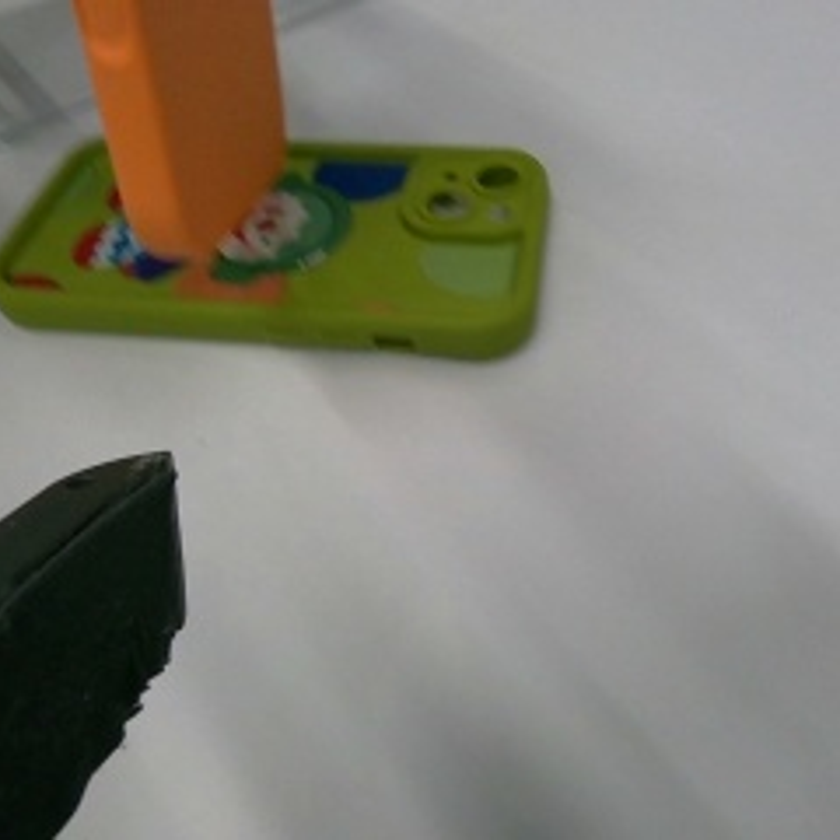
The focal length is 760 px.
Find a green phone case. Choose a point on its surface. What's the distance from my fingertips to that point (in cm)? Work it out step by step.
Where the fingertips would meet: pixel (536, 464), depth ≈ 11.2 cm
Green phone case: pixel (379, 257), depth ≈ 20.7 cm
Ahead = object depth - fingertip depth = 20.7 - 11.2 = 9.5 cm
Right of the fingertips ≈ -3.5 cm
Down from the fingertips ≈ -5.1 cm
Distance = sqrt(ahead^2 + right^2 + down^2) = sqrt(9.5^2 + (-3.5)^2 + (-5.1)^2) = 11.3 cm
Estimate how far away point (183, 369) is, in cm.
20.2
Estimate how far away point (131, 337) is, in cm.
20.9
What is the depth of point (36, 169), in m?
0.259
